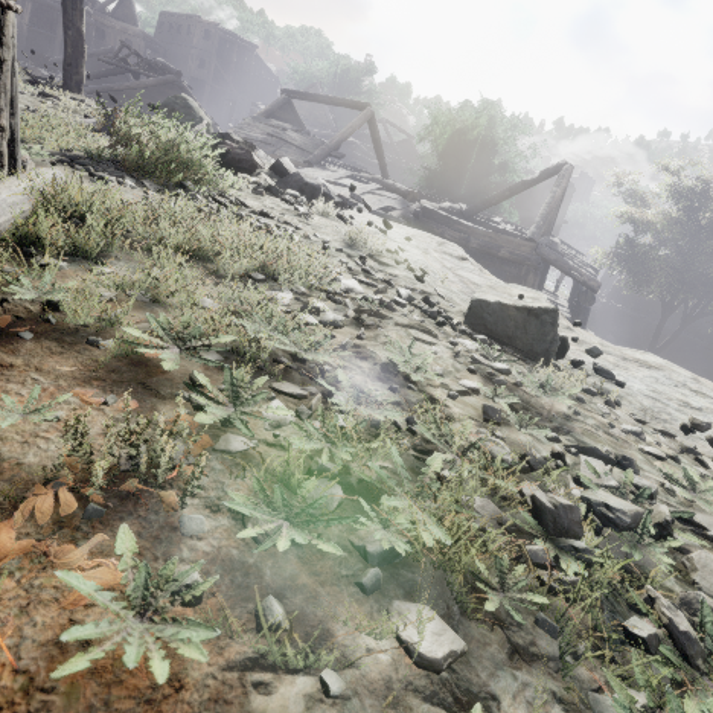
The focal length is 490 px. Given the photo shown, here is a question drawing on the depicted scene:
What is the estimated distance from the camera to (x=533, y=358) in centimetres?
324

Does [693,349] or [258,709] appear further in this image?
[693,349]

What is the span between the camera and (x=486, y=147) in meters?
31.4

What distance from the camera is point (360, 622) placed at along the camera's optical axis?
3.36ft

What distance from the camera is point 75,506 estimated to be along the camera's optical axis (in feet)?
3.53

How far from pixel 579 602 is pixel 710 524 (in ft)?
3.01

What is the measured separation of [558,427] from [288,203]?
14.3 ft

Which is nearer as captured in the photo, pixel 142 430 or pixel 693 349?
pixel 142 430

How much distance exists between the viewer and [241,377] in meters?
1.61

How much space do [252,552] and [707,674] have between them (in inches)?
42.5

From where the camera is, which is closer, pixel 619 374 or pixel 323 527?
pixel 323 527

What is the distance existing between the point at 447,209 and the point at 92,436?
64.6 ft

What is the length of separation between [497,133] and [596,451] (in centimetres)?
3360

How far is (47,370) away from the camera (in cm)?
151

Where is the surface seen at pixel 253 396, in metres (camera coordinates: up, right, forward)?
(-0.11, -0.31, 1.55)

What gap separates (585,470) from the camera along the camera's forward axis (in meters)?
1.81

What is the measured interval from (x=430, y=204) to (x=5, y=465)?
62.0 ft

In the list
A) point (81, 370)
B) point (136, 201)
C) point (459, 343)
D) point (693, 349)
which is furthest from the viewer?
point (693, 349)

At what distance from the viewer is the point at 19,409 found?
1.21 meters

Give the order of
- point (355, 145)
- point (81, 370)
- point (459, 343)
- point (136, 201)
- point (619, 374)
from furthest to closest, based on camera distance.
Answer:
point (355, 145), point (619, 374), point (136, 201), point (459, 343), point (81, 370)

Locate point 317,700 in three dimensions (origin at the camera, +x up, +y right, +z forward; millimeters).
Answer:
(-578, -61, 907)

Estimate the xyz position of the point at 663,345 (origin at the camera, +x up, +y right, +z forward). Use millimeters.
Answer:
(766, 18445, 28200)

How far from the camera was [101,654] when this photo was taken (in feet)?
2.64
